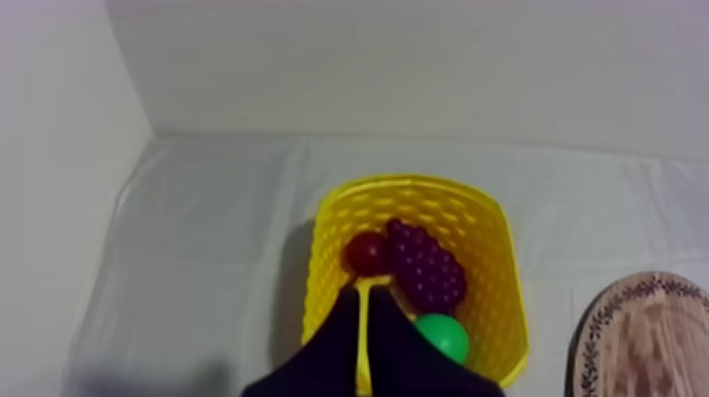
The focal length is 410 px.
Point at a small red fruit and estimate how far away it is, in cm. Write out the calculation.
Pixel: (366, 252)
Opposite edges: (342, 253), (387, 253)
Size in the image = 387 − 342 = 45 px
Real size ≈ 5.2 cm
Depth = focal length × real size / size in the image = 410 × 5.2 / 45 = 47.4 cm
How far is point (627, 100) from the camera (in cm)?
54.4
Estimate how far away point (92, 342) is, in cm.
43.3
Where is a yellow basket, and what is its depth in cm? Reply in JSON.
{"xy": [491, 227], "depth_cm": 41.0}
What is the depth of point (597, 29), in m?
0.463
